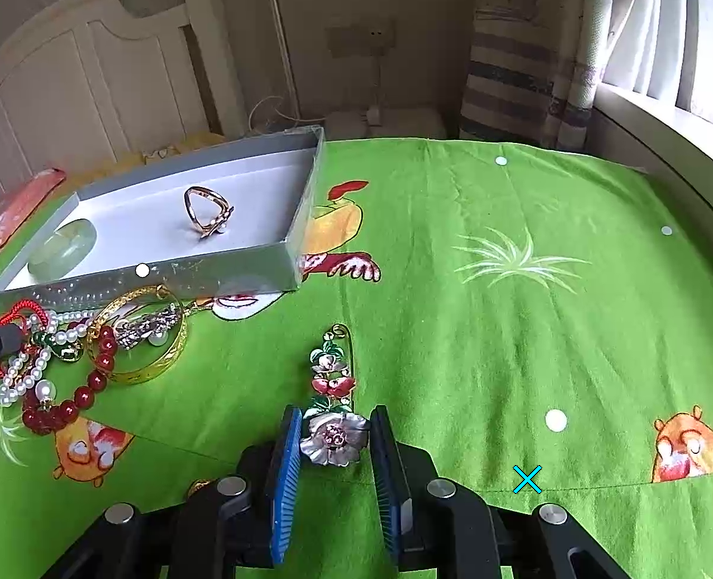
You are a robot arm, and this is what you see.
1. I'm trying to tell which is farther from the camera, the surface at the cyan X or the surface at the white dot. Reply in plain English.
The surface at the white dot is more distant.
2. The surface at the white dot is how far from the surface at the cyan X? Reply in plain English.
21.1 cm
